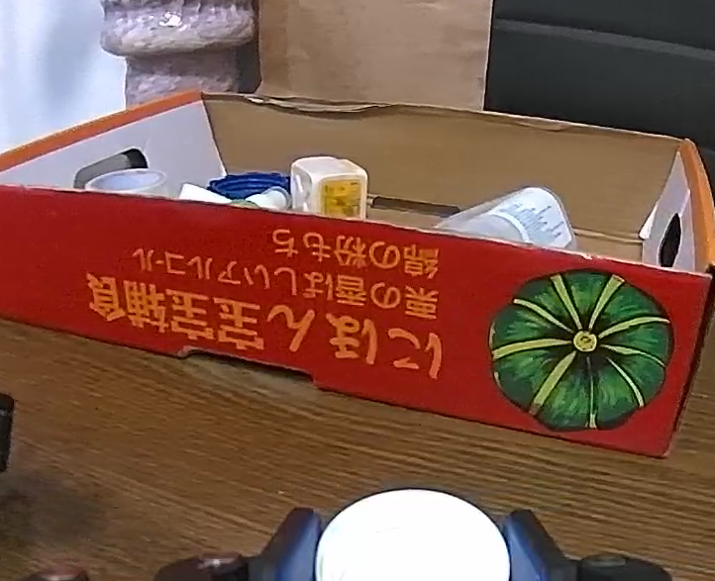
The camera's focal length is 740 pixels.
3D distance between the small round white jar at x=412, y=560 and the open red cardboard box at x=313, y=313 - 14.8 centimeters
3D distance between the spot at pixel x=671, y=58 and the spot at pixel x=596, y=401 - 27.6 centimeters
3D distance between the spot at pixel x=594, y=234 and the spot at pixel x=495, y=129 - 8.9 centimeters
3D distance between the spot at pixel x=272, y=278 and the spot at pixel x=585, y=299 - 10.9 centimeters
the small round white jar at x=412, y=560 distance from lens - 12.3 centimeters
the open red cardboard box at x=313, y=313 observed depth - 26.3 centimeters
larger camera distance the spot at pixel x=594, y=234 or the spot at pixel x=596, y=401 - the spot at pixel x=594, y=234
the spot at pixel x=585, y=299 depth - 22.2 centimeters
